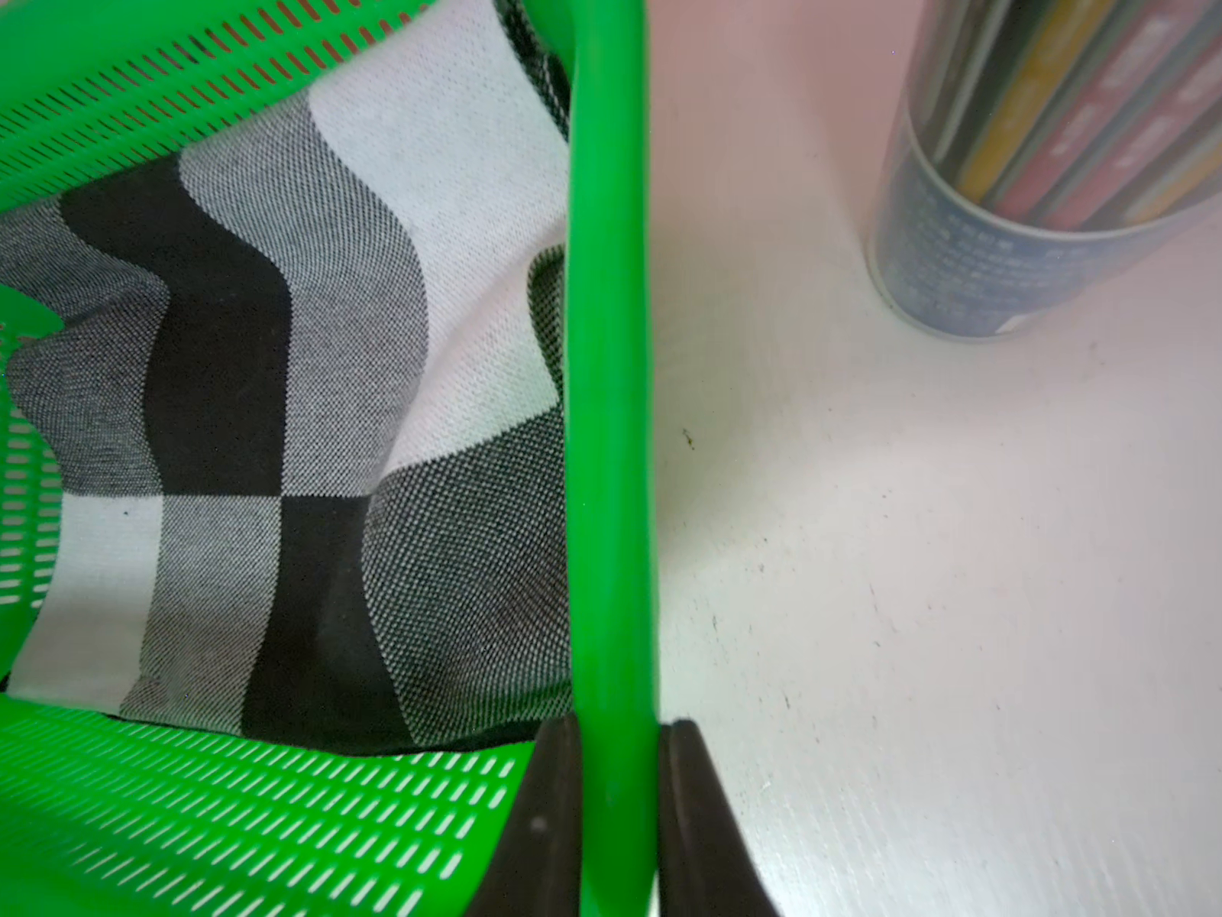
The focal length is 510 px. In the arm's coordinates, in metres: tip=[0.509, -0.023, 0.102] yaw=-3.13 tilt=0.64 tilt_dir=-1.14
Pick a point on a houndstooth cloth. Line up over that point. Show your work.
Houndstooth cloth: pixel (291, 399)
Where the gripper would land: (637, 750)
Error right in the image: about -0.169 m
Error up in the image: about 0.086 m
Image right, in the arm's axes = (cos(yaw), sin(yaw)) = (cos(-3.13), sin(-3.13)) = (-1.000, -0.012)
Image up, in the arm's axes = (-sin(yaw), cos(yaw)) = (0.012, -1.000)
Move = error right * image right + error up * image up = -0.169 * (-1.000, -0.012) + 0.086 * (0.012, -1.000) = (0.170, -0.084) m
Target = tip + move = (0.509, -0.023) + (0.170, -0.084) = (0.679, -0.107) m
Distance to move = sqrt(0.170^2 + (-0.084)^2) = 0.190 m
Lined up before moving (within 0.02 m)? 0.190 >= 0.02, so no
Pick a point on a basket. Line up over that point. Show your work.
Basket: pixel (82, 813)
Where the gripper would land: (637, 750)
Error right in the image: about -0.205 m
Error up in the image: about -0.054 m
Image right, in the arm's axes = (cos(yaw), sin(yaw)) = (cos(-3.13), sin(-3.13)) = (-1.000, -0.012)
Image up, in the arm's axes = (-sin(yaw), cos(yaw)) = (0.012, -1.000)
Move = error right * image right + error up * image up = -0.205 * (-1.000, -0.012) + (-0.054) * (0.012, -1.000) = (0.204, 0.056) m
Target = tip + move = (0.509, -0.023) + (0.204, 0.056) = (0.713, 0.033) m
Distance to move = sqrt(0.204^2 + 0.056^2) = 0.212 m
Lined up before moving (within 0.02 m)? 0.212 >= 0.02, so no
